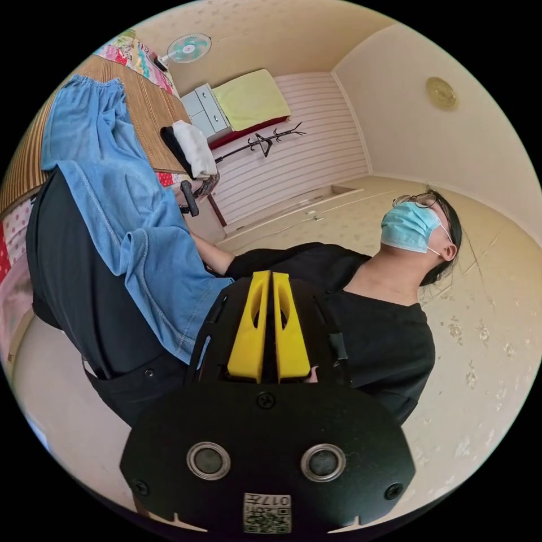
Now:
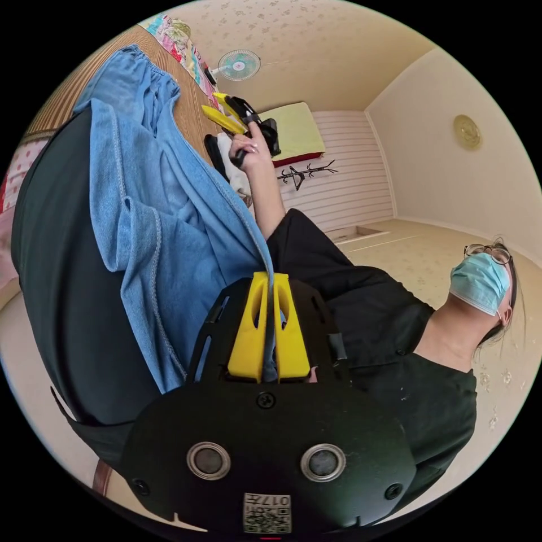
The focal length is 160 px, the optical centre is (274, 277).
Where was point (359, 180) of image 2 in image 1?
[329, 139]
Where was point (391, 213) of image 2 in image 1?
[366, 170]
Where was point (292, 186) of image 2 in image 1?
[260, 153]
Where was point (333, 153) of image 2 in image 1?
[300, 115]
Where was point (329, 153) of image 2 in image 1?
[296, 115]
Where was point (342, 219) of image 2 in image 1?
[316, 179]
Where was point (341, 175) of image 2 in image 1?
[310, 136]
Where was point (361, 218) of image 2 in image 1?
[334, 177]
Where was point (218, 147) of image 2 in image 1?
[175, 136]
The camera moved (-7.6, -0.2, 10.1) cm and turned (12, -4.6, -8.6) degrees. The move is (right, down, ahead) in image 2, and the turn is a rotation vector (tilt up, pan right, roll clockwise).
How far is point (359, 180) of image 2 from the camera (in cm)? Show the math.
Same point in image 1: (329, 139)
Lens distortion: too large to triangulate
Estimated depth ~ 281.4 cm
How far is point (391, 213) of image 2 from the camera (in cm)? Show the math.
Same point in image 1: (366, 170)
Lens distortion: too large to triangulate
Estimated depth ~ 305.2 cm
